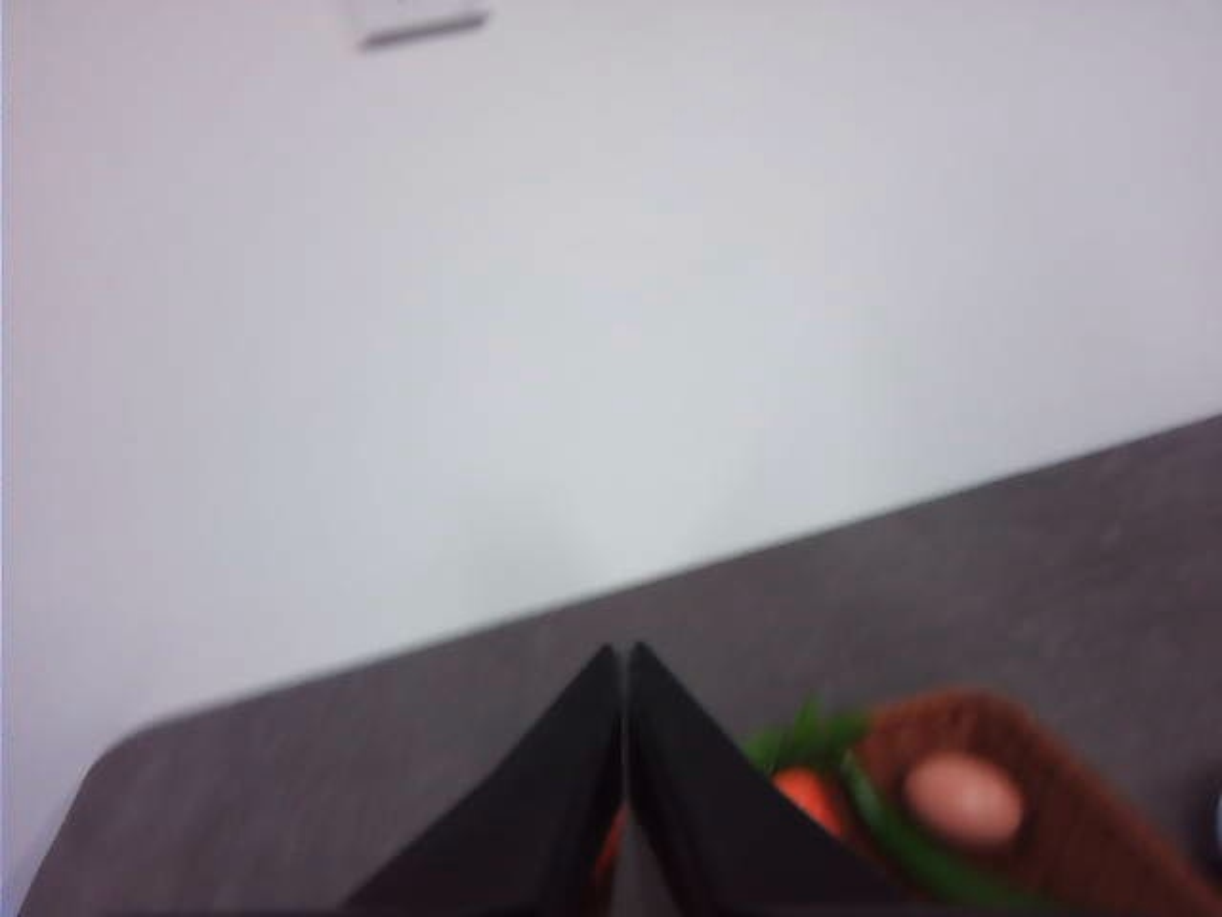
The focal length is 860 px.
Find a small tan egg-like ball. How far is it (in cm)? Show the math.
Position in the image: (965, 799)
Endpoints: (963, 753), (963, 845)
Span in the image = 845 - 753 = 92 px
Actual span ≈ 4.7 cm
Distance from the camera = focal length · actual span / span in the image = 860 · 4.7 / 92 = 43.9 cm
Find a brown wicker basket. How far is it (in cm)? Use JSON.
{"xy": [1070, 805], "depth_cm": 43.8}
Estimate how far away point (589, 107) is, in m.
0.66
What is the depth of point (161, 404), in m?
0.66
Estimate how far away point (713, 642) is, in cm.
70.2
